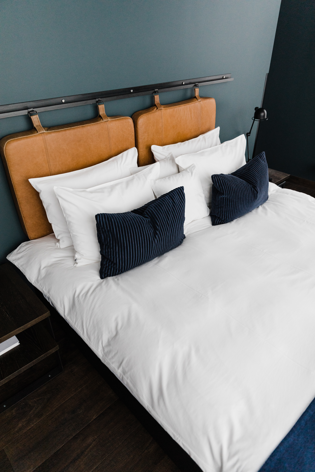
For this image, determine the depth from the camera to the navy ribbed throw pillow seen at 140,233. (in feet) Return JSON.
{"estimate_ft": 6}
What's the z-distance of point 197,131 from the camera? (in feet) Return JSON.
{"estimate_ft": 9}
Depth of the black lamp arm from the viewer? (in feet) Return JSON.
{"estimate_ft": 10}
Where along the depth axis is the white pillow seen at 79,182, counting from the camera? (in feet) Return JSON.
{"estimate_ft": 7}
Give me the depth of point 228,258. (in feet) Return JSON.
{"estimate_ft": 6}
